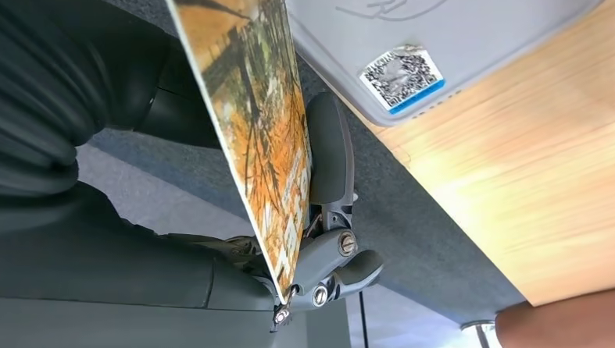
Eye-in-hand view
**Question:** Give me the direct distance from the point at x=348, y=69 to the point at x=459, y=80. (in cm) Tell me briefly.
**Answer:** Measured point to point, the point at x=348, y=69 and the point at x=459, y=80 are 3.6 cm apart.

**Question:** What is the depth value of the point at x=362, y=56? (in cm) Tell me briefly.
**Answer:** The point at x=362, y=56 has a depth from the camera of 10.2 cm.

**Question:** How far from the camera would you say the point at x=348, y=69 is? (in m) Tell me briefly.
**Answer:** From the lens, the point at x=348, y=69 is about 0.105 m away.

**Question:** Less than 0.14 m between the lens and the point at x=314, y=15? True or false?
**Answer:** true

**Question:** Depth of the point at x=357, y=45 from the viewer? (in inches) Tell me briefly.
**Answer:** The estimated depth of the point at x=357, y=45 from the camera is 3.9 in.

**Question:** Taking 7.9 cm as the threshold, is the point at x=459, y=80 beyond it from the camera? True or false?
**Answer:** true

